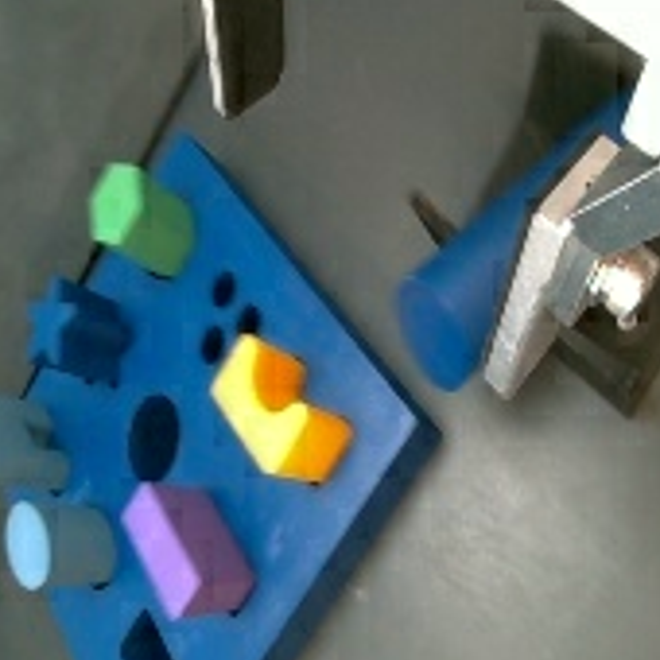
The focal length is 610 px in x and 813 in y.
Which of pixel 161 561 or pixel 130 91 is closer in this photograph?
pixel 161 561

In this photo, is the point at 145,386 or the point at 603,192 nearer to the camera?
the point at 603,192

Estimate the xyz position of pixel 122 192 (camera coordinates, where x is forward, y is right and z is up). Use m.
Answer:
(0.355, -0.122, 0.061)

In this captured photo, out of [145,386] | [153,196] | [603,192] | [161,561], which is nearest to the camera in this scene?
[603,192]

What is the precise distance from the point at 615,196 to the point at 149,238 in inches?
12.10

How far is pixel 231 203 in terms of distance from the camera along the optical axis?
383mm

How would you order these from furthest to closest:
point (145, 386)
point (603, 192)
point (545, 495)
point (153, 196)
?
point (145, 386)
point (153, 196)
point (545, 495)
point (603, 192)

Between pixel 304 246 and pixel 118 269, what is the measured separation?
129 mm

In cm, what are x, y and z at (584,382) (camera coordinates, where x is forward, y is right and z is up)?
(32.2, 13.4, -2.1)

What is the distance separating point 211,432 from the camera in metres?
0.360

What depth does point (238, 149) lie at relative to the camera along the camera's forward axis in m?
0.453

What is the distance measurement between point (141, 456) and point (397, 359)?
0.171 meters

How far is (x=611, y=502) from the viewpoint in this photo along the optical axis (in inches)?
12.04

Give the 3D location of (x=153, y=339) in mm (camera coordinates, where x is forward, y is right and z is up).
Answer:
(392, -114, -5)

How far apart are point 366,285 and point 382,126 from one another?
83 mm

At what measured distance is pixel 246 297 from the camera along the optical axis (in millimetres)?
365

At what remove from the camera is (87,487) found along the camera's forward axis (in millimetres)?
396

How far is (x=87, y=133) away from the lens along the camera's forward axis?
1.551ft

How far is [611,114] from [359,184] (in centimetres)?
16.3

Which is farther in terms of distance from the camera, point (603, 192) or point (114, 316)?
point (114, 316)

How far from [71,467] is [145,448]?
5.3cm

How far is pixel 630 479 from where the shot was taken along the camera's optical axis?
0.304m

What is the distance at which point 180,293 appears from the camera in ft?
1.276
